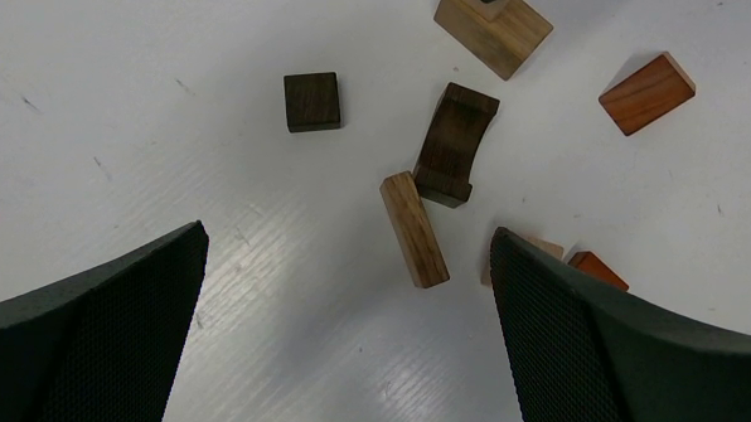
Prompt: Drawing a vertical line through the block at 659,86, how many of the dark cube at 311,95 and the block at 659,86 lie strictly to its left in the picture: one or none?
Response: one

Prompt: Exchanging the block at 659,86 with the dark cube at 311,95, does the dark cube at 311,95 travel toward the image's right or left side?
Response: right

